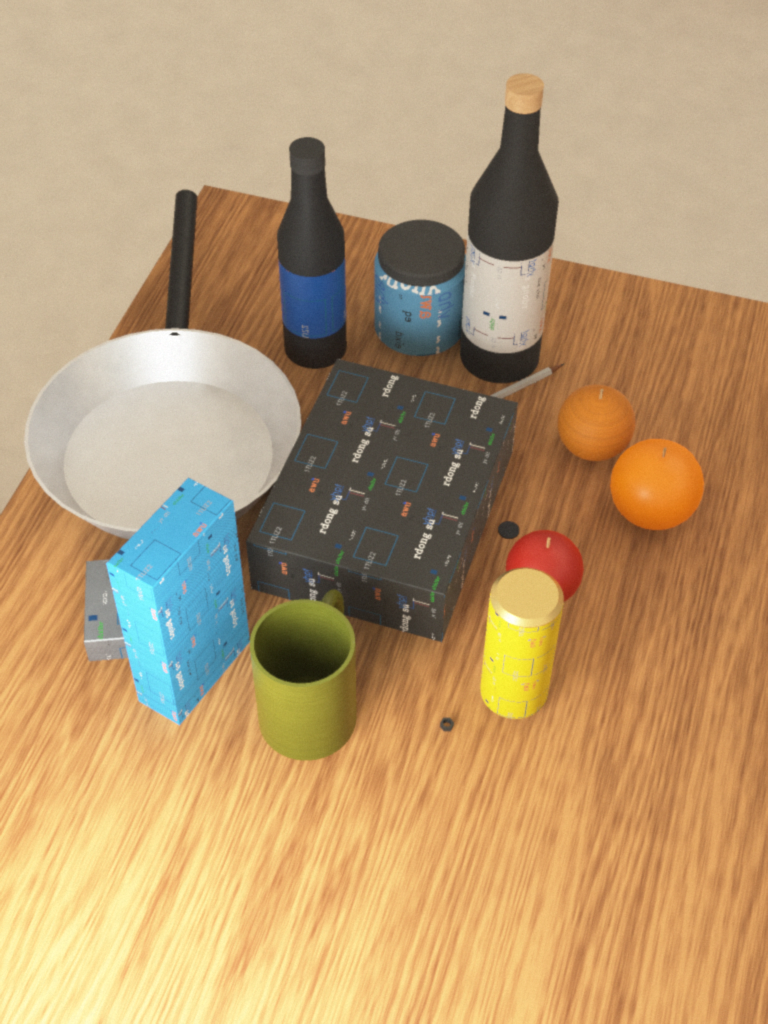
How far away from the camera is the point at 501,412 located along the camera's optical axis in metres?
1.257

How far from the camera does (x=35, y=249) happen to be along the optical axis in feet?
7.931

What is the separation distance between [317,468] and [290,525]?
0.064m

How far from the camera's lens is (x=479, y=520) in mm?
1218

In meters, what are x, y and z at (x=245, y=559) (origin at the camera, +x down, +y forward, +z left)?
(0.040, 1.238, 0.117)

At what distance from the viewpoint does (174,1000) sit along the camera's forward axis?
100.0cm

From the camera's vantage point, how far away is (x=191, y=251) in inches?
55.11

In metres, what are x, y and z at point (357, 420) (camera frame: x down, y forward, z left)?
(-0.078, 1.250, 0.023)

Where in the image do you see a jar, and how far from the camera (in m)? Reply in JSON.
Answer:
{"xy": [419, 287], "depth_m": 1.324}

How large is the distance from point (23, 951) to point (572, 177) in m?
1.857

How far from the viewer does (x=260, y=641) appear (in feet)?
3.555

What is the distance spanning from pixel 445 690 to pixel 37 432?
429 mm

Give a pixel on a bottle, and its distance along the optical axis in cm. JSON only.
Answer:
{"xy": [509, 246], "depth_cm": 124.2}

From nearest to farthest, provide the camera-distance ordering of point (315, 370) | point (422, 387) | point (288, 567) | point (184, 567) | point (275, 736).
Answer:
point (184, 567), point (275, 736), point (288, 567), point (422, 387), point (315, 370)

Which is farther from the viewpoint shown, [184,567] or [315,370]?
[315,370]

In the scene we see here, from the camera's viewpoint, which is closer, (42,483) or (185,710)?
(185,710)

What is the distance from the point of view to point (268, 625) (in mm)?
1084

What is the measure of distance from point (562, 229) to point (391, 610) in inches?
56.19

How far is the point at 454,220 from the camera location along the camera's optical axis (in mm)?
2470
